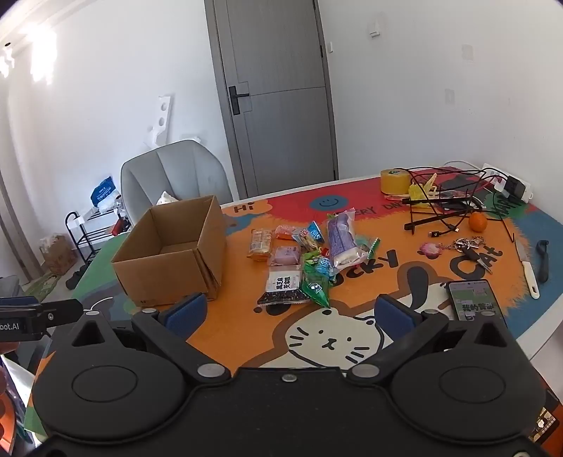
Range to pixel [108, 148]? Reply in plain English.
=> Pixel [108, 148] is at a depth of 1.75 m.
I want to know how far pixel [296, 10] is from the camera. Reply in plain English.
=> The photo places pixel [296, 10] at a depth of 1.53 m.
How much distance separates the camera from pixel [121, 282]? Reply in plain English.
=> Pixel [121, 282] has a depth from the camera of 0.36 m.
